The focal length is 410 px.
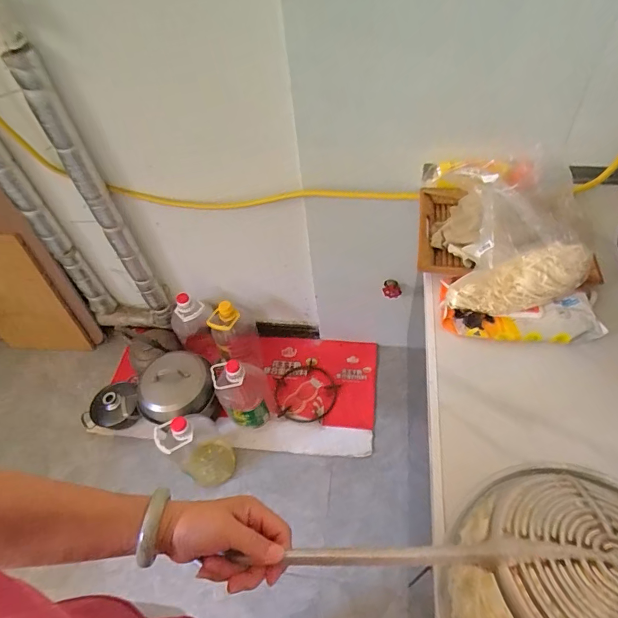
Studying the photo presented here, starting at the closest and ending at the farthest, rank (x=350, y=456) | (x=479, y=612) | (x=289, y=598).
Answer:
1. (x=479, y=612)
2. (x=289, y=598)
3. (x=350, y=456)

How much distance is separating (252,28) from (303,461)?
1147mm

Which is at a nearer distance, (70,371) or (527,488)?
(527,488)

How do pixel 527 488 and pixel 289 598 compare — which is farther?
pixel 289 598

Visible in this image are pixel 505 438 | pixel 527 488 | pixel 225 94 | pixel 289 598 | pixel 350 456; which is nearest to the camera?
pixel 527 488

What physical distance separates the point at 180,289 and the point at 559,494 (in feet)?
4.565

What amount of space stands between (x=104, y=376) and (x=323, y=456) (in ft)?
2.857

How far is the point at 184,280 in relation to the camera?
1.495m

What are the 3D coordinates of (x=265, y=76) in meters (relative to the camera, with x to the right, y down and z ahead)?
(-0.083, -0.440, 0.784)

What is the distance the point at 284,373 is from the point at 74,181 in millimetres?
885

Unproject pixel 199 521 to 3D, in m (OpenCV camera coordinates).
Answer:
(-0.104, 0.200, 0.390)

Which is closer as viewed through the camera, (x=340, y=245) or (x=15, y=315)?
(x=340, y=245)

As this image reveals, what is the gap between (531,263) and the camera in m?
0.703

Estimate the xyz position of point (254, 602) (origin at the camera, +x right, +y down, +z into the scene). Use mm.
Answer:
(-145, 783, 1107)

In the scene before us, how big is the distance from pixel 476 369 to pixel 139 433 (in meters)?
1.197

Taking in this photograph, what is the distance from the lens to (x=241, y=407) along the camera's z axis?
49.07 inches

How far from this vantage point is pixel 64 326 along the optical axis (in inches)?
61.49

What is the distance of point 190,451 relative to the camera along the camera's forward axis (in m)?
1.340

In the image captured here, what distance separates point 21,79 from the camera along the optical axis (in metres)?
0.937

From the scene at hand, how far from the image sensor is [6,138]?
43.26 inches

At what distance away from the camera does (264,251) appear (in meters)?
1.311

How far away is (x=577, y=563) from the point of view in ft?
0.953

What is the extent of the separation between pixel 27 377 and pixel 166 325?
2.113ft
